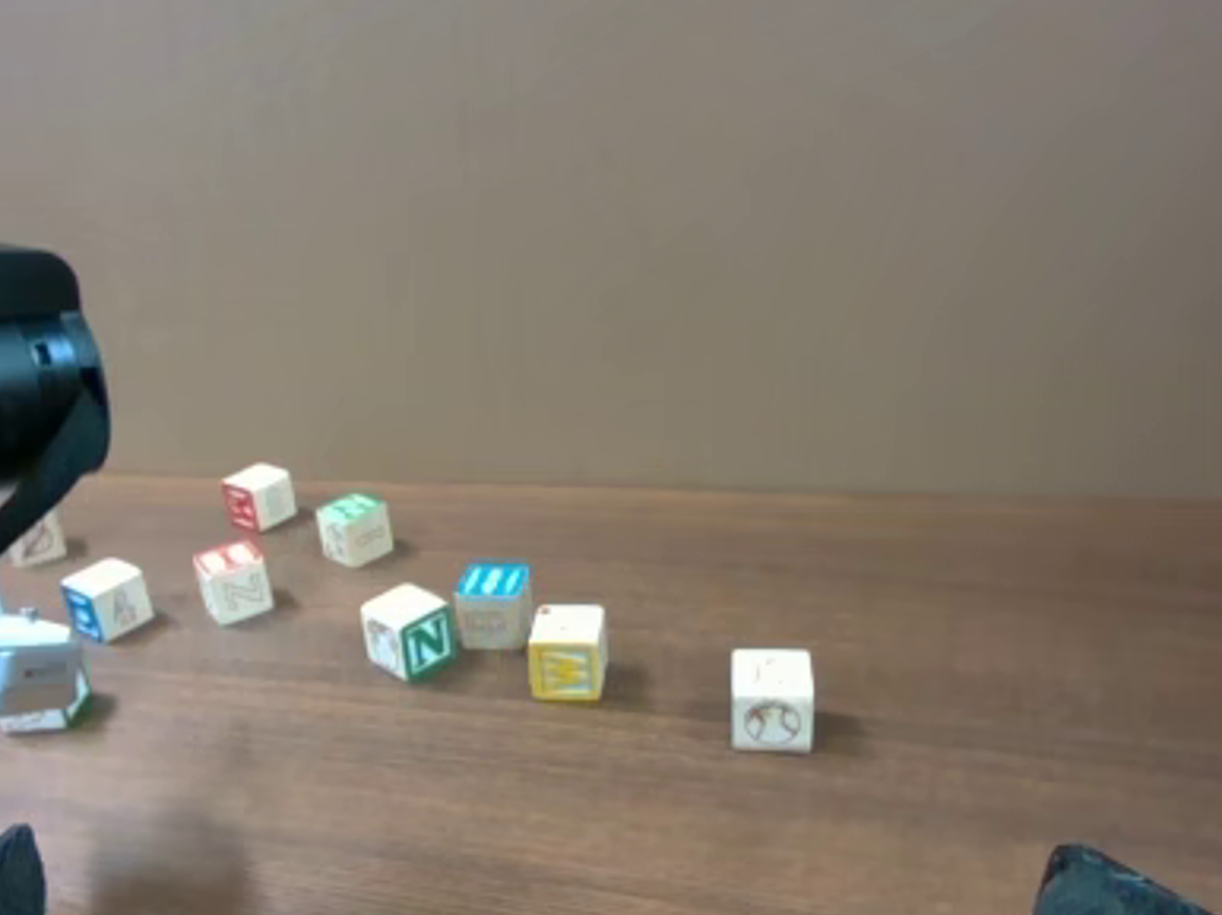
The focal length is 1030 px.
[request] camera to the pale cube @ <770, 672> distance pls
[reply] 39.8 cm.
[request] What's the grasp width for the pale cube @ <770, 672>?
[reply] 3.0 cm.
